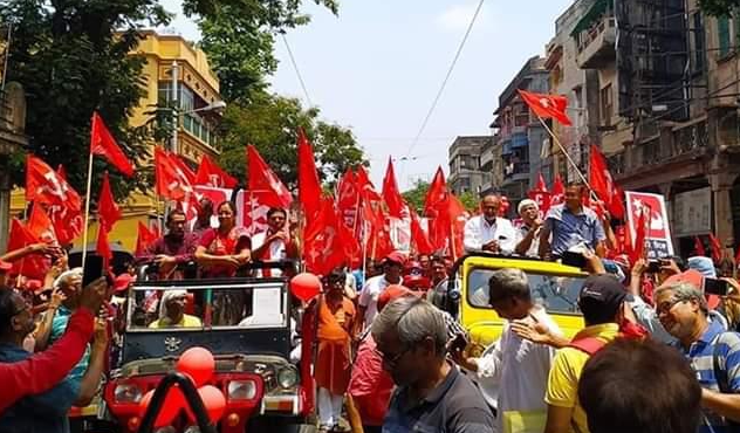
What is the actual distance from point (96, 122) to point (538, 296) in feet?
18.8

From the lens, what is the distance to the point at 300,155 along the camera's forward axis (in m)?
10.3

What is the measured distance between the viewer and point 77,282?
5149mm

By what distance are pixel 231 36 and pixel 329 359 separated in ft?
129

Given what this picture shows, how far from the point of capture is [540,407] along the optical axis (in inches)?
149

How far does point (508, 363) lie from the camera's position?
3.97m

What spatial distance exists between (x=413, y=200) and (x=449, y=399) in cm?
7369

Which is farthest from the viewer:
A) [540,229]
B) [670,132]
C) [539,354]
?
[670,132]

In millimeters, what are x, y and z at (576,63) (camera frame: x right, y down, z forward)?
(10159, -7509, 41002)

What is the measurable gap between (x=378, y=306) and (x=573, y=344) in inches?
118

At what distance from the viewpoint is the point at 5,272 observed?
6191 mm

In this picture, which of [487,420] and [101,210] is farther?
[101,210]

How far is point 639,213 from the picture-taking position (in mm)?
10007

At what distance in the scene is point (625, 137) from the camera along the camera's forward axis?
1281 inches

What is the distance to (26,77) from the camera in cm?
1565

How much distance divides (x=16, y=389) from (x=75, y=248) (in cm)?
1155

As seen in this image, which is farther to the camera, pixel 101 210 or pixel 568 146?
pixel 568 146

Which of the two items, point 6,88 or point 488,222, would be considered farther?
point 6,88

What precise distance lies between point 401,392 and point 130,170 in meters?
8.93

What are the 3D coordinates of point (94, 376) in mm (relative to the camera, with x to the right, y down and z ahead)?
(-1198, 695, 3641)

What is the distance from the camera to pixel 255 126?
37478 mm

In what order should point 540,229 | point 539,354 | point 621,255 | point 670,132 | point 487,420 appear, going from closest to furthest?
point 487,420 < point 539,354 < point 540,229 < point 621,255 < point 670,132

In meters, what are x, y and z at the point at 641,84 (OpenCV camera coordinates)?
(9.26, -4.50, 28.47)
